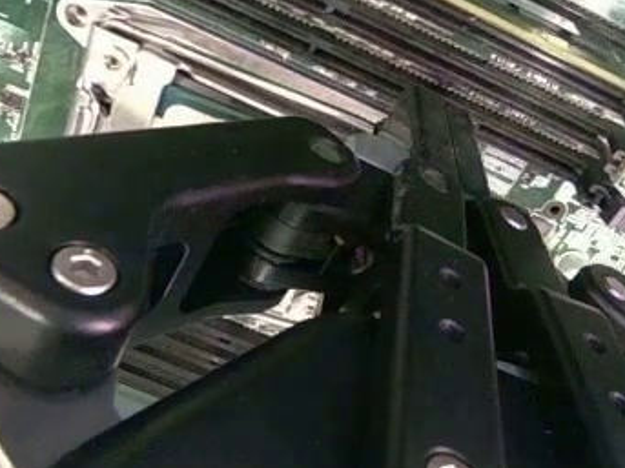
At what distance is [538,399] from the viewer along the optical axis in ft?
0.292

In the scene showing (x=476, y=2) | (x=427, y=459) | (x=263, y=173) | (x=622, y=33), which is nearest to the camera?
(x=427, y=459)

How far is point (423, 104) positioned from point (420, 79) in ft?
0.068

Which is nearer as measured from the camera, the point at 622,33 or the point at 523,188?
the point at 622,33

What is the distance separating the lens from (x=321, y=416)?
7.5cm

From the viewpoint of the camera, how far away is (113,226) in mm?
79

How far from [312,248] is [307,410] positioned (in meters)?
0.038

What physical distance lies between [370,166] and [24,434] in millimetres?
70

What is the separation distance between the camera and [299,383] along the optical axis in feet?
0.255

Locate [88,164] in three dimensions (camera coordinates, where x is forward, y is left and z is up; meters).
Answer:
(0.086, 0.026, 0.008)

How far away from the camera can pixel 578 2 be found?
152 mm

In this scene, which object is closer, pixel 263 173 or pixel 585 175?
pixel 263 173

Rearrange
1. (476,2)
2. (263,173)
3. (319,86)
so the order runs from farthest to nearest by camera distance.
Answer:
1. (319,86)
2. (476,2)
3. (263,173)

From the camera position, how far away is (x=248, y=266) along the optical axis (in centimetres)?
10.8

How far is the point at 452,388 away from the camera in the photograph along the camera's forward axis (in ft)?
0.244

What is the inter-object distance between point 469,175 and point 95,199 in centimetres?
7.7

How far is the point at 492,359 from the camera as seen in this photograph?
0.082 metres

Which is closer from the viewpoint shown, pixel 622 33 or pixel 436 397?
pixel 436 397

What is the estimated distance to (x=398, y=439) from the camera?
0.066 meters

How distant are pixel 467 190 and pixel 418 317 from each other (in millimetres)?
56

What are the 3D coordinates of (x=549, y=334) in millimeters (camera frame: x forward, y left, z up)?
(92, -30, -13)

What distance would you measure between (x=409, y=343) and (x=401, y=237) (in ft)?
0.073

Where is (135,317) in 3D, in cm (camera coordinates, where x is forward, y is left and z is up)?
(7.3, 1.7, -0.8)
